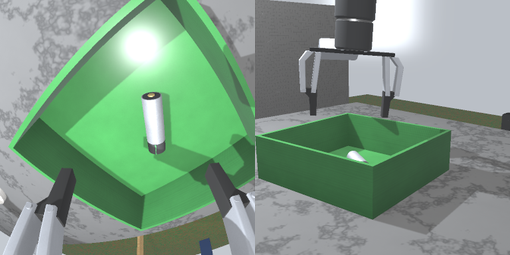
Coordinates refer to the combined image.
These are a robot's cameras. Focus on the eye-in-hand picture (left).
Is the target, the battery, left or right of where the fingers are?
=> right
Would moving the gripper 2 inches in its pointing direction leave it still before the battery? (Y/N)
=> Y
